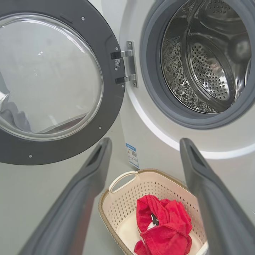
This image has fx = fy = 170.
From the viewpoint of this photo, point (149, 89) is 20.4 in away.
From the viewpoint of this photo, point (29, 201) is 29.9 in away.
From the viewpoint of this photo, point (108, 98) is 20.6 in away.
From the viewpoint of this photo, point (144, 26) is 18.4 in away.
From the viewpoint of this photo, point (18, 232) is 24.5 in away.
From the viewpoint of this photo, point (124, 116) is 25.9 in away.
